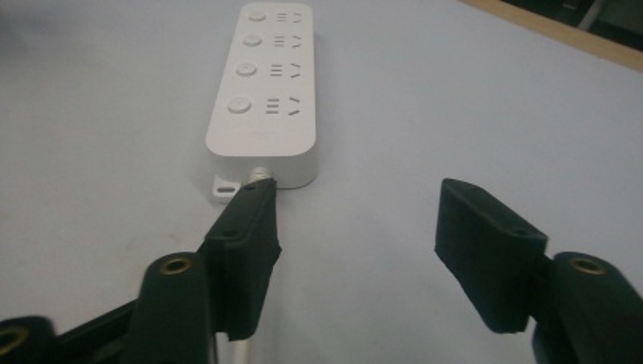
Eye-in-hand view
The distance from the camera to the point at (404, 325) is 16.6cm.
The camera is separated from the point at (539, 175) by 23.6cm.
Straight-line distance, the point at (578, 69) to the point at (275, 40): 30.4cm.
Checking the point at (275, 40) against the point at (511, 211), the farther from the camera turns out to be the point at (275, 40).
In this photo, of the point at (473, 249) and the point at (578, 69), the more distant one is the point at (578, 69).
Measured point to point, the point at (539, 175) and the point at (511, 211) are 19.3cm apart.
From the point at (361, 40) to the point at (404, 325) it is 28.2cm.
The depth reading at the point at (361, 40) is 34.2cm.
